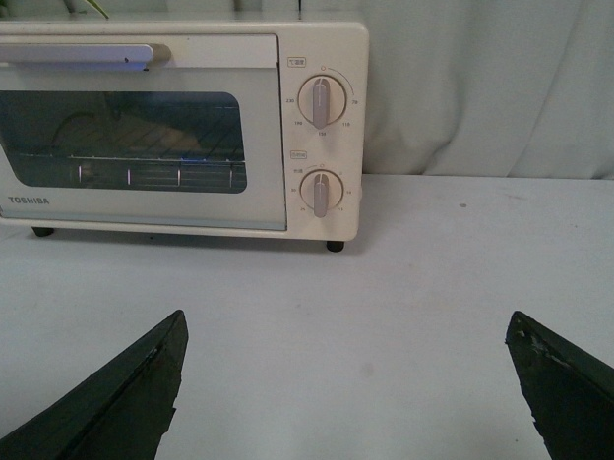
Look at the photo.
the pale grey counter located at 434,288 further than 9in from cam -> yes
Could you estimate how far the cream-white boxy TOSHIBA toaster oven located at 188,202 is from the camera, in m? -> approx. 0.36m
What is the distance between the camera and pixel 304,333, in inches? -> approx. 12in
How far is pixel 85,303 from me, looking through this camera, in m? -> approx. 0.33m
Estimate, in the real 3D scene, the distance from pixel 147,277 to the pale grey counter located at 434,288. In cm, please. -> approx. 26cm
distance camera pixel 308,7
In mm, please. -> approx. 433mm
